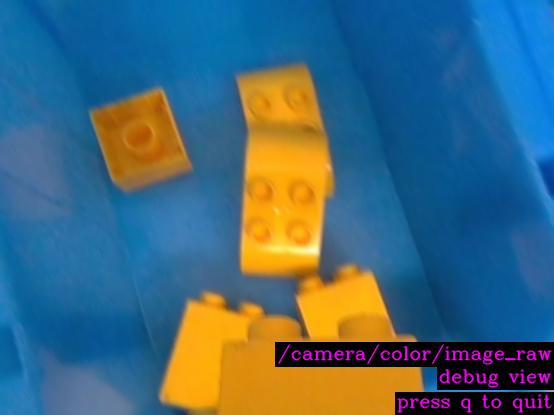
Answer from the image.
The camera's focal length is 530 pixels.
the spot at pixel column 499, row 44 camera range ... 13.8cm.
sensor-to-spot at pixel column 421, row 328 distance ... 22.4cm.
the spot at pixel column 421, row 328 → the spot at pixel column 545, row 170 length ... 11.3cm.
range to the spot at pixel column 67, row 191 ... 18.9cm.
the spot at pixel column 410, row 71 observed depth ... 19.2cm.
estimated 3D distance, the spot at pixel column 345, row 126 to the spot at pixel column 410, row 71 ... 5.9cm.
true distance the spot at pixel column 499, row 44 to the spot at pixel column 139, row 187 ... 15.8cm.
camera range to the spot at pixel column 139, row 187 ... 23.5cm.
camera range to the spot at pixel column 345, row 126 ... 24.7cm.
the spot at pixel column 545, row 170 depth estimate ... 13.1cm.
